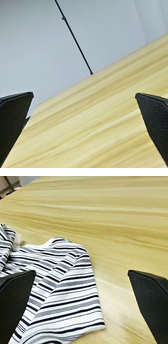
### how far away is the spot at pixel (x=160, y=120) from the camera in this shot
Roughly 6.1cm.

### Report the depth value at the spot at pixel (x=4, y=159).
Roughly 5.7cm.

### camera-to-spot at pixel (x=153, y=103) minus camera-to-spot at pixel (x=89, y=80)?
Roughly -84.8cm.

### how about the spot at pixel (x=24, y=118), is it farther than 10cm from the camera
No.

